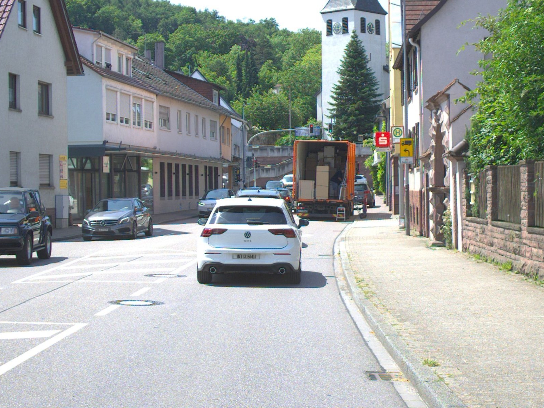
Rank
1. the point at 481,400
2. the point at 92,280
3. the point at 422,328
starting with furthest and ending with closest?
the point at 92,280
the point at 422,328
the point at 481,400

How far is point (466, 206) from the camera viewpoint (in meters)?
27.8

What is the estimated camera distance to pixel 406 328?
12.6 m

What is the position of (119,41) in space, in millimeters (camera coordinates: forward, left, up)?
(59028, 7721, 8177)

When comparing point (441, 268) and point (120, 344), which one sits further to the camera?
point (441, 268)

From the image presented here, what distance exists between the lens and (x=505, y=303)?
1507 cm

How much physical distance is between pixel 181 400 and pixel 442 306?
7042mm

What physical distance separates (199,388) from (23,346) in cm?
282

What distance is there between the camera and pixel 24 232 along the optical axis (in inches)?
990

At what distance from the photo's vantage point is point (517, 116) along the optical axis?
21.7 meters

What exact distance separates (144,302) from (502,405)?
888 cm

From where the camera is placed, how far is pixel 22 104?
4396 cm

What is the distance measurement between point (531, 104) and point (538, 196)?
2.42 metres

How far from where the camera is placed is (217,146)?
79.8 m

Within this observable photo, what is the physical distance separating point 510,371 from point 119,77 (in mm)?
47652

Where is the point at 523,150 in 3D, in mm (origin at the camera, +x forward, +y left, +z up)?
(20254, -4368, 921)

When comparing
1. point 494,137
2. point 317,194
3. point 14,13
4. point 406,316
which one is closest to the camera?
point 406,316

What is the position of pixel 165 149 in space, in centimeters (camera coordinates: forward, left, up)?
(6453, 593, 303)

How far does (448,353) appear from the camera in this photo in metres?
10.7

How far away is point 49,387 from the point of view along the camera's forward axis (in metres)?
9.17

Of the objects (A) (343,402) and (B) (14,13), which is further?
(B) (14,13)

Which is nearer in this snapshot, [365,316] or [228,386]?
[228,386]

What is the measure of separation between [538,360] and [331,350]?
2338 millimetres
